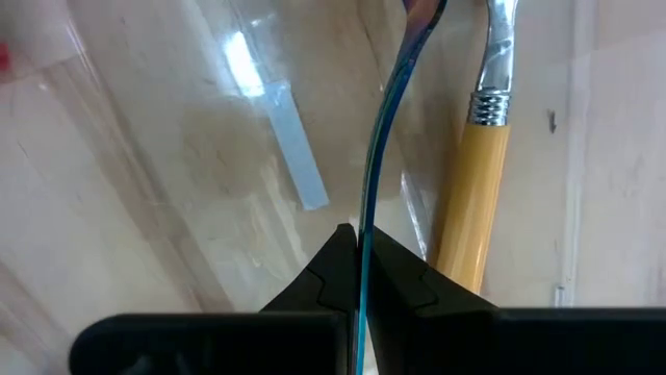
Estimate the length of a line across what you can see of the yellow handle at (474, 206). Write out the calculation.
Physical span: about 1.5 cm
Edge pixels: (449, 201), (495, 210)
Span in pixels = sqrt((495 - 449)^2 + (210 - 201)^2) = 47 px
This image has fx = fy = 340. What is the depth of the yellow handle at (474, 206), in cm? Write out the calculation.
Depth = focal length * physical span / span in pixels = 340 * 1.5 / 47 = 10.9 cm
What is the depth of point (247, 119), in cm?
11.0
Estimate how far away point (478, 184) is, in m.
0.107
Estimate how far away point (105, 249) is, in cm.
12.6
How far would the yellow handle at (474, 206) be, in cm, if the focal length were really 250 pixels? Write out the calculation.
Depth = focal length * physical span / span in pixels = 250 * 1.5 / 47 = 8.0 cm
